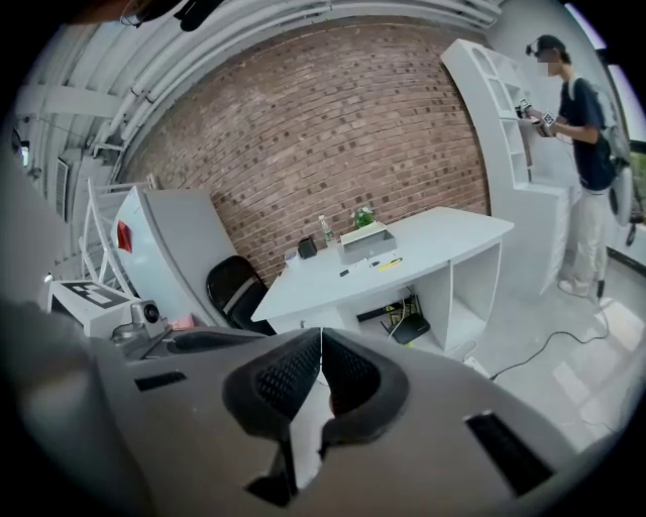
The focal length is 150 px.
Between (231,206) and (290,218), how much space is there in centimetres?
45.7

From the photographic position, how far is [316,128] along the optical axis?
2.562ft

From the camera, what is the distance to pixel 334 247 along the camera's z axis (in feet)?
3.15

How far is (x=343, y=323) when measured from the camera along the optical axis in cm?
63.0

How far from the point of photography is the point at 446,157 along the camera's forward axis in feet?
2.53

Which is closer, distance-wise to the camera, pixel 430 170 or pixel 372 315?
pixel 430 170

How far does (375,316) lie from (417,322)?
0.34 m

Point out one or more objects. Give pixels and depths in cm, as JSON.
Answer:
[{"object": "worktop", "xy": [404, 257], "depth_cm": 52.8}]

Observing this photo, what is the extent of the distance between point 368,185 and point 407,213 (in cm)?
33.0

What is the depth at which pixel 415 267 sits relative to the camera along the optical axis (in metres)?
0.45

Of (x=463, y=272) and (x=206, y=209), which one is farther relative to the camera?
(x=206, y=209)

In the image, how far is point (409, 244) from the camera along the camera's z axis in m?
0.60

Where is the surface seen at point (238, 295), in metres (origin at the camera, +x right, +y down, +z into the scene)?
(-0.512, 0.220, 0.838)

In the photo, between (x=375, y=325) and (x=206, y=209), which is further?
(x=375, y=325)

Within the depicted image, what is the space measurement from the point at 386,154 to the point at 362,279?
830mm

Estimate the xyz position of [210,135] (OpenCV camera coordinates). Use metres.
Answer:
(-0.831, -0.906, 0.780)

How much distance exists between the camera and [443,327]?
2.242ft

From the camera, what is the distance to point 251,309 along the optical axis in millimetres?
870
